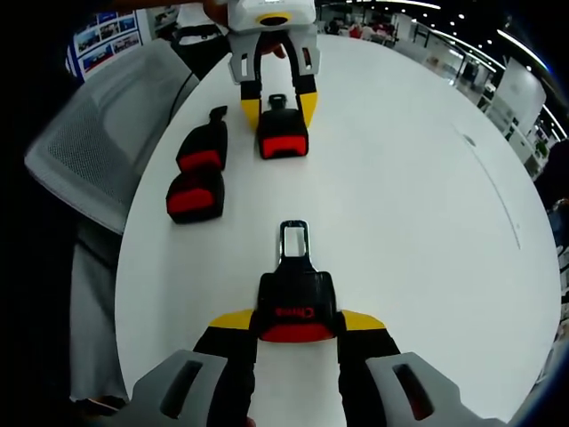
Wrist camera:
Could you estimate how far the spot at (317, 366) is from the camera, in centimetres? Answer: 10.8
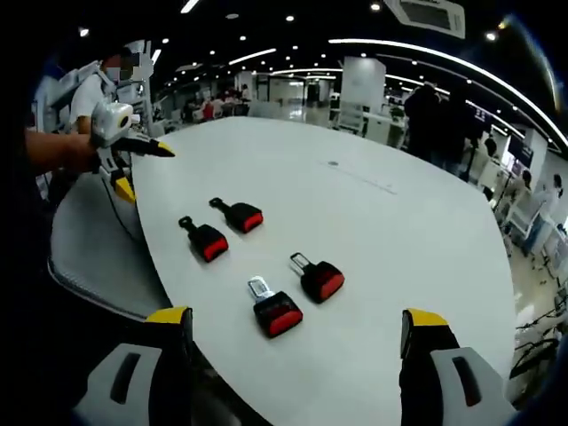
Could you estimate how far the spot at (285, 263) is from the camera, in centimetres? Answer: 30.0
